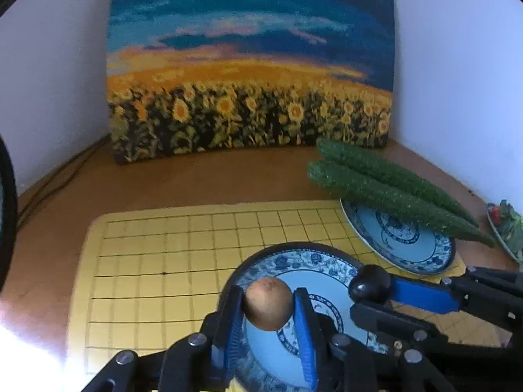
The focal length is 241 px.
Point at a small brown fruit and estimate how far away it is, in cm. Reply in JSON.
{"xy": [268, 302], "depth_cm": 10.6}
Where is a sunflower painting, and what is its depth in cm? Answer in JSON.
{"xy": [249, 62], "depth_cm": 27.5}
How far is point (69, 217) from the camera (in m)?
0.22
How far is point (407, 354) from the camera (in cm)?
6.3
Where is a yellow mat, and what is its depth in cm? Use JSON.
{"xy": [150, 262], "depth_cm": 19.9}
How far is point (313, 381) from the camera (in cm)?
6.7
